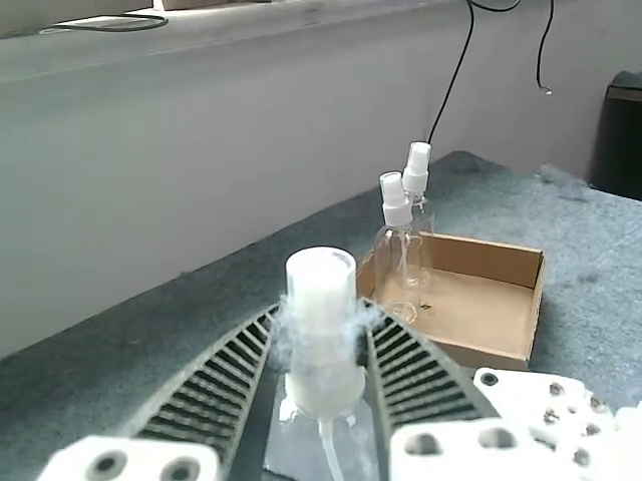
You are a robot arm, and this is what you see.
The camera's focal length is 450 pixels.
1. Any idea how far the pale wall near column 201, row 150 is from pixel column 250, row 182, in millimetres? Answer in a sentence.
The straight-line distance between the pale wall near column 201, row 150 and pixel column 250, row 182 is 72mm.
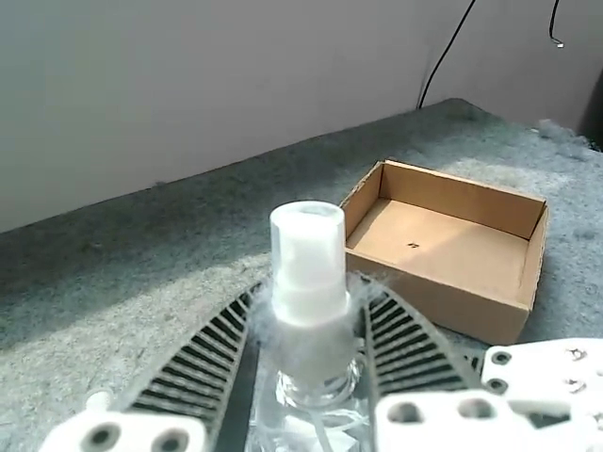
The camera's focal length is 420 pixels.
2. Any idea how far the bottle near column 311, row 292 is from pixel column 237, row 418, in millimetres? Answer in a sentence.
The straight-line distance between the bottle near column 311, row 292 and pixel column 237, row 418 is 31mm.
